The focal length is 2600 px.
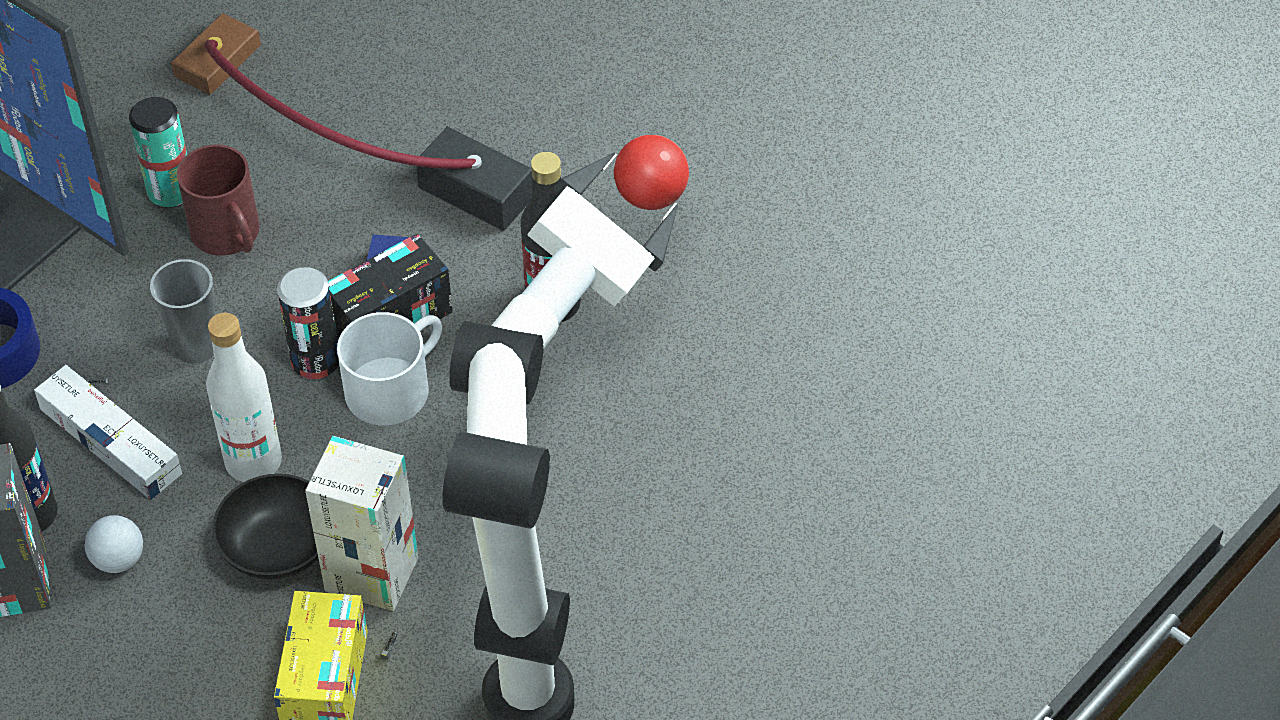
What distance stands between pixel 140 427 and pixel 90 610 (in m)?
0.205

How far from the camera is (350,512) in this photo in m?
2.481

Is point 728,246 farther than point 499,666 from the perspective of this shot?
Yes

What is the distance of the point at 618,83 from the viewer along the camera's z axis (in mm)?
3037

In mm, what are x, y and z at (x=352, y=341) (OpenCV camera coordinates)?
(-304, -20, 2745)

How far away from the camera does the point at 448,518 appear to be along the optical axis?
2676 millimetres

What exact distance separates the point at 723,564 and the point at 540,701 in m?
0.260

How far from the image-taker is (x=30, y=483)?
2.604 metres

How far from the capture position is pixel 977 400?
2762 mm

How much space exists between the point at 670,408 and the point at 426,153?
41.8cm

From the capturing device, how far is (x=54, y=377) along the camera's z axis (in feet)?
8.989

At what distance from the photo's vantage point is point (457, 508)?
7.070 ft

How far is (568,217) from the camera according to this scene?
255.9 centimetres

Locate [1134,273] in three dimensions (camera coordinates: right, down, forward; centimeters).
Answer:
(54.5, -9.5, 286.3)

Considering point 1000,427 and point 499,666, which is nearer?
point 499,666

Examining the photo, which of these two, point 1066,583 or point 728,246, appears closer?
point 1066,583

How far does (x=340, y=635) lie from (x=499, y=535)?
14.68 inches
